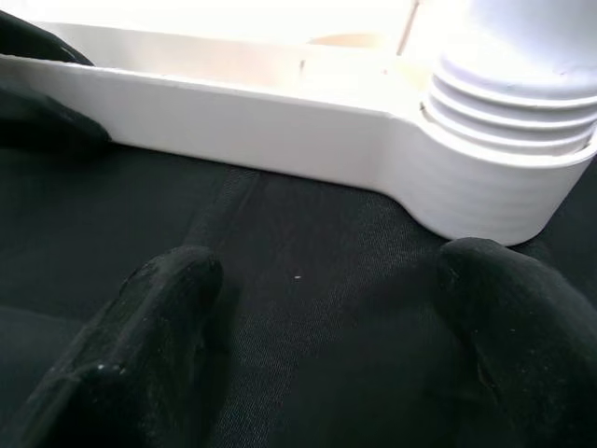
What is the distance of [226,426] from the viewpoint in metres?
0.084

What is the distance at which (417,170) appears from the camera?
4.74 inches

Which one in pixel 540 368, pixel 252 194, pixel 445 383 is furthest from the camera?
pixel 252 194

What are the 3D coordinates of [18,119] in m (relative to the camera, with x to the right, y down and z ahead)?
(-0.102, -0.037, 0.136)

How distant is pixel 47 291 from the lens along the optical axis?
10.9 cm

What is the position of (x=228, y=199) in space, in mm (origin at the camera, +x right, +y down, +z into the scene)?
(-24, -7, 132)

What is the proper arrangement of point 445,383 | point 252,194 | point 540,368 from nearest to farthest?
point 540,368 < point 445,383 < point 252,194

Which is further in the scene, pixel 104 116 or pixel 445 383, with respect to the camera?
pixel 104 116

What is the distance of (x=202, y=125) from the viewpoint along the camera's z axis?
14.4cm

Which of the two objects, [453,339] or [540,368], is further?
[453,339]

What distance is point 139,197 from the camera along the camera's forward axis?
0.135 metres

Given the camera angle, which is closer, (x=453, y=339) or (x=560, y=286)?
(x=560, y=286)

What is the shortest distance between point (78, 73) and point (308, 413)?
0.450 ft

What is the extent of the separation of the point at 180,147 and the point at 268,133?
1.64 inches

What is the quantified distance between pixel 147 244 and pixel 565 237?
0.143 meters

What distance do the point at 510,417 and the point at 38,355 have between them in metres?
0.107

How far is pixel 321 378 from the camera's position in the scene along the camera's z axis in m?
0.089

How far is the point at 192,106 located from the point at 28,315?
8.4 cm

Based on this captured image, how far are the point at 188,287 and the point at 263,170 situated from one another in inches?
3.26

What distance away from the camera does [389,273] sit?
0.110 m

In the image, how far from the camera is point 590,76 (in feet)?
0.279

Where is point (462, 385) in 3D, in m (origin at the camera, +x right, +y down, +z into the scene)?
(0.038, 0.038, 0.084)

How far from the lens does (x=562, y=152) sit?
0.327 ft
